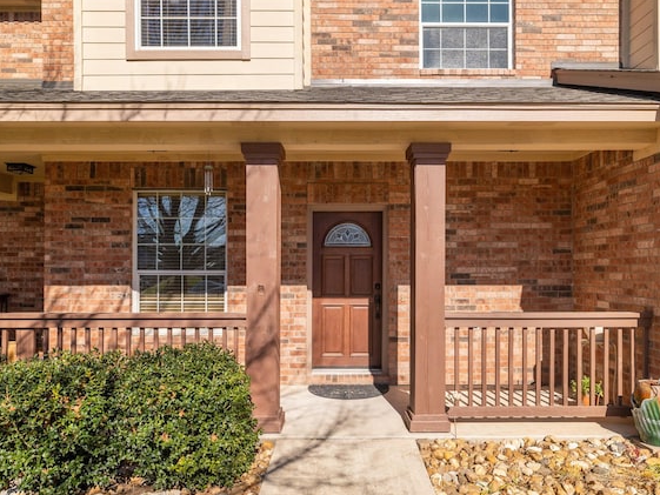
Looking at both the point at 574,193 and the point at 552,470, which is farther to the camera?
the point at 574,193

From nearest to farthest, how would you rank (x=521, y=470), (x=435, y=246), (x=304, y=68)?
(x=521, y=470)
(x=435, y=246)
(x=304, y=68)

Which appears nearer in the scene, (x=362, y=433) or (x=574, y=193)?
(x=362, y=433)

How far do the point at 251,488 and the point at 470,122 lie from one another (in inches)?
137

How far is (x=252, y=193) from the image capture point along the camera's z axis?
4.32m

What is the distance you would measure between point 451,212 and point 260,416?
3.40 m

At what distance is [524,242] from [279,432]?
12.5 feet

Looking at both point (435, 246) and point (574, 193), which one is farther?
point (574, 193)

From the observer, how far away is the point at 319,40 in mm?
5600

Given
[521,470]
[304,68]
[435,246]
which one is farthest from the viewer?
[304,68]

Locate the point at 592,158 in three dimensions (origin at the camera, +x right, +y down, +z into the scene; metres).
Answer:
(3.07, -1.05, 5.52)

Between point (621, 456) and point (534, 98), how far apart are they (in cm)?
318

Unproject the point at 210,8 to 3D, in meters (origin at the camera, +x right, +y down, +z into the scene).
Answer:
(-1.36, -2.70, 5.19)

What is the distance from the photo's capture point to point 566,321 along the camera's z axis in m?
4.49

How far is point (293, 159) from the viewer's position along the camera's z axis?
5.68 m

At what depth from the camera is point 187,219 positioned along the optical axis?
587 centimetres

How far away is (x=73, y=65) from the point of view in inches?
223

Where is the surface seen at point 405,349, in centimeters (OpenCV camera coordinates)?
(94, 129, 584)

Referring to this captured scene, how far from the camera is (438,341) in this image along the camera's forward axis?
4.31 m

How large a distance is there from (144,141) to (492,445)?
4278 millimetres

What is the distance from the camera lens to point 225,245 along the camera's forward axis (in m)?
5.85

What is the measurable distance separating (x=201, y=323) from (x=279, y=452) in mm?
1388

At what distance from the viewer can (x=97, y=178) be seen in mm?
5747
